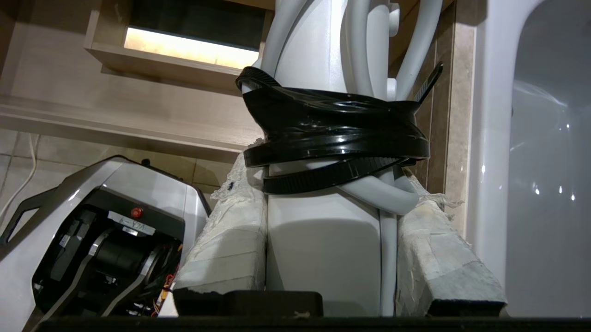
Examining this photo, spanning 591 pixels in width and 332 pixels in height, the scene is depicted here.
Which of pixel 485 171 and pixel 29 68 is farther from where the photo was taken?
pixel 29 68

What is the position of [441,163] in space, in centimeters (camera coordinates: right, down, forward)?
(27.2, -1.0, 56.0)

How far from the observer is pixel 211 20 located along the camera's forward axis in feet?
2.894

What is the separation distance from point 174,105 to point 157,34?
0.236 meters

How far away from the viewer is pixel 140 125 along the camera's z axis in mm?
789

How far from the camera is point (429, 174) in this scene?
594 mm

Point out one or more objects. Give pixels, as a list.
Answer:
- hair dryer (323,240)
- open drawer (138,124)

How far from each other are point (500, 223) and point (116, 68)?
967 millimetres

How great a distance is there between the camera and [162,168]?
3.373ft

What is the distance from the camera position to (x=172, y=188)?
2.612 ft

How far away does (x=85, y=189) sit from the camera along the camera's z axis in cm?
76.8

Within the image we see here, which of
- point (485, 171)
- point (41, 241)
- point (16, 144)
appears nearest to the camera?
point (485, 171)

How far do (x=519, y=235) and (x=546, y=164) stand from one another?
252 mm

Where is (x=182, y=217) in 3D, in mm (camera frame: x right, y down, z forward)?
(-310, 132, 794)

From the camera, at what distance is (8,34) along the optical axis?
760mm

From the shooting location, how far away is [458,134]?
553mm

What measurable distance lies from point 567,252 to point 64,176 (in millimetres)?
1643

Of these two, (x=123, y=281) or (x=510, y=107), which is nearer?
(x=510, y=107)
